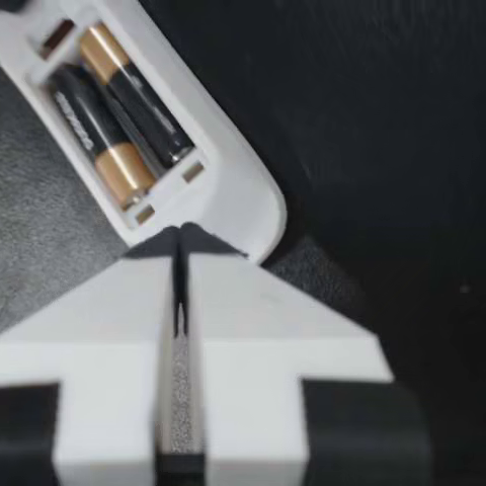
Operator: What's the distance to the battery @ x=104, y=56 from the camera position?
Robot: approximately 19.3 centimetres
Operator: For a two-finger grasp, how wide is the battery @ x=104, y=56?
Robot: approximately 1.0 centimetres
